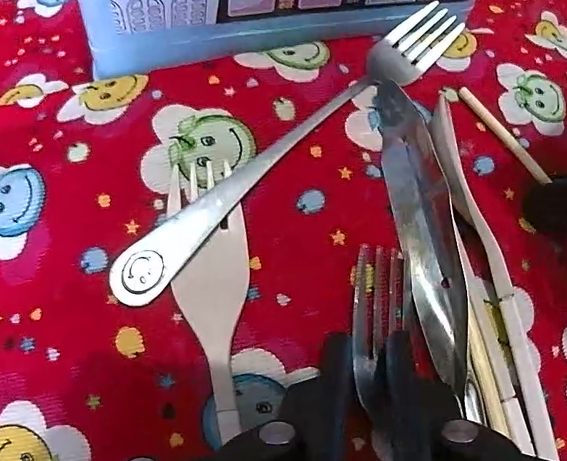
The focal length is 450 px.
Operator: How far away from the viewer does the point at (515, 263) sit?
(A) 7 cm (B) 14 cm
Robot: B
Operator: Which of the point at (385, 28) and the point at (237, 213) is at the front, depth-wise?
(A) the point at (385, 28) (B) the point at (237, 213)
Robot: B
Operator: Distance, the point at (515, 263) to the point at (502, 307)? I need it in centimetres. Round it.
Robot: 2 cm
